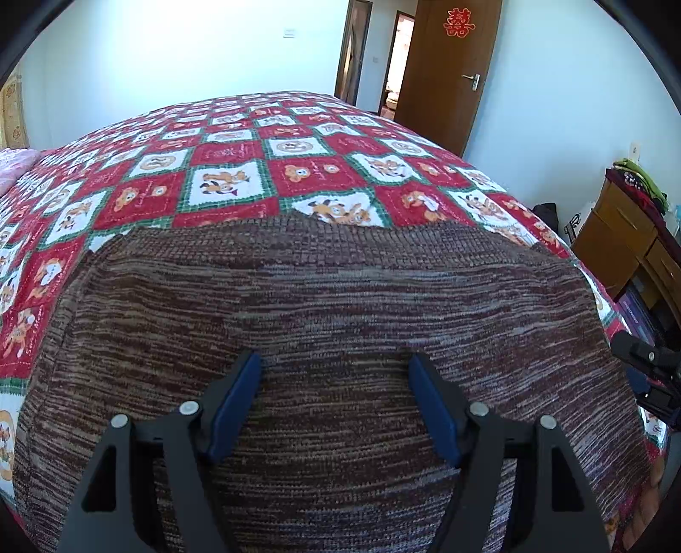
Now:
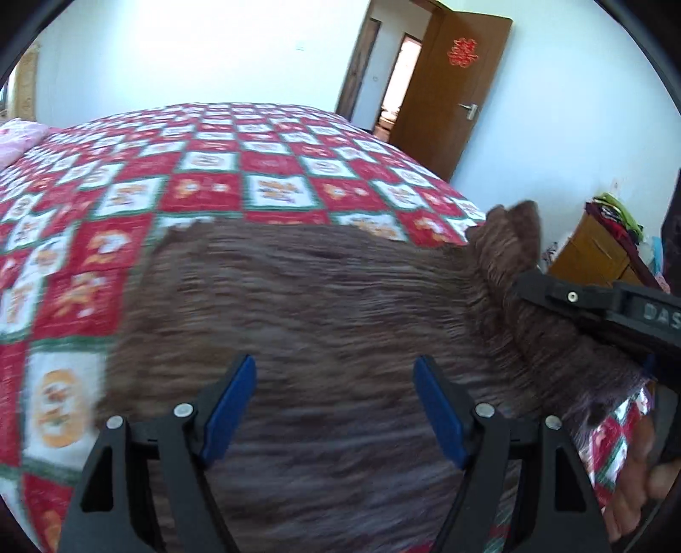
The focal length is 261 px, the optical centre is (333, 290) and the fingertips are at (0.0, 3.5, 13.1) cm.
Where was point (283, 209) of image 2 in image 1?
[222, 205]
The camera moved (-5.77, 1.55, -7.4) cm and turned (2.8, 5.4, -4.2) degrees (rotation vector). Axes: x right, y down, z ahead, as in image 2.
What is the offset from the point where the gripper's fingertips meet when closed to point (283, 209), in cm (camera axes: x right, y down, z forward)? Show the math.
In image 1: (222, 205)
Lens distortion: too large to triangulate
Estimated depth: about 27.4 cm
Right of the camera: about -5.4 cm
Down from the camera: about -8.8 cm
From the fingertips = (right, down, depth) - fingertips = (-5.4, -8.8, 27.4) - (0.0, 3.5, 13.1) = (-5.4, -12.3, 14.3) cm
Between the fingers? no
